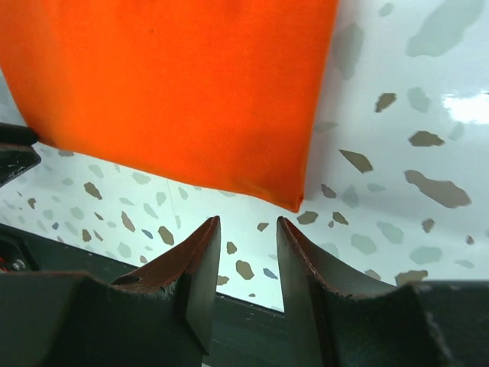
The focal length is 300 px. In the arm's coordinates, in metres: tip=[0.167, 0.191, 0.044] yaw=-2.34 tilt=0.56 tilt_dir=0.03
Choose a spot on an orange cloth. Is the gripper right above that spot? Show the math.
Orange cloth: at (194, 92)
Going straight down, the gripper lands at: (264, 203)
Offset right in the image: about -0.035 m
Offset up in the image: about 0.058 m
Image right, in the arm's axes = (cos(yaw), sin(yaw)) = (cos(-2.34), sin(-2.34)) = (-0.696, -0.718)
Image up, in the arm's axes = (-sin(yaw), cos(yaw)) = (0.718, -0.696)
Move = offset right * image right + offset up * image up = -0.035 * (-0.696, -0.718) + 0.058 * (0.718, -0.696) = (0.066, -0.015) m
Goal = tip + move = (0.167, 0.191) + (0.066, -0.015) = (0.233, 0.176) m
Length of the move = sqrt(0.066^2 + (-0.015)^2) = 0.068 m
Lined up (within 0.02 m)? 0.068 >= 0.02, so no
